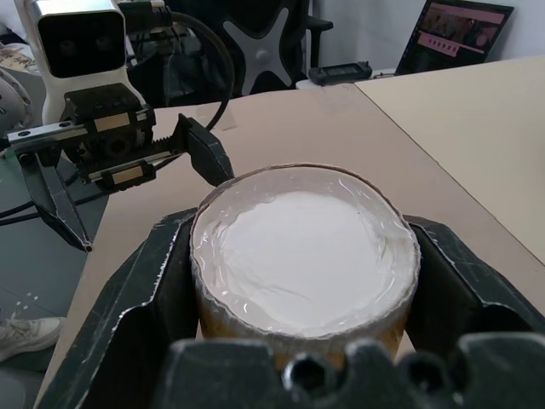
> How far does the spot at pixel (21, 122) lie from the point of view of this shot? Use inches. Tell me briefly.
Somewhere near 10.4 in.
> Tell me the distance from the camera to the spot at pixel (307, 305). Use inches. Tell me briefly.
It's 2.8 in away.
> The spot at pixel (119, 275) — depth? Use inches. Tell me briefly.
The spot at pixel (119, 275) sits about 2.6 in away.
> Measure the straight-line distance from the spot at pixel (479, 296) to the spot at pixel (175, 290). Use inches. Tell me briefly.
That's roughly 2.3 in.
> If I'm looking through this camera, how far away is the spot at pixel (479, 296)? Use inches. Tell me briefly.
Somewhere near 2.4 in.
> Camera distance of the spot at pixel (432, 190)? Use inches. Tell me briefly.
It's 14.2 in away.
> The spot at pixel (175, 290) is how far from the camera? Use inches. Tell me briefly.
I'd say 2.8 in.
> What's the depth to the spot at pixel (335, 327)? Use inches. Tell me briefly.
I'd say 2.6 in.
